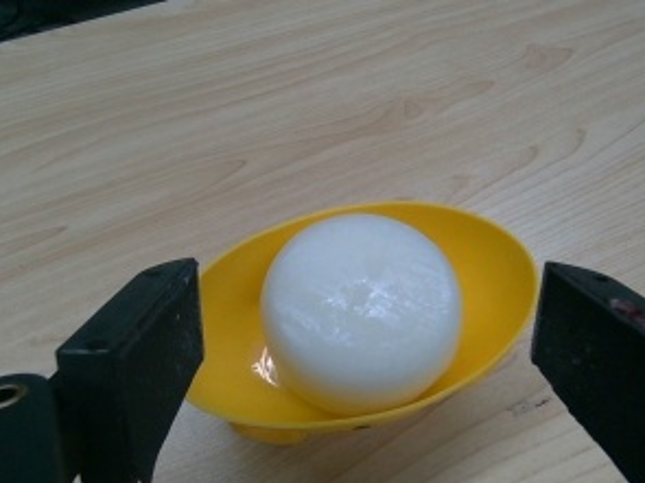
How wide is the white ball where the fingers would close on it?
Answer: The width across the white ball works out to 6 cm.
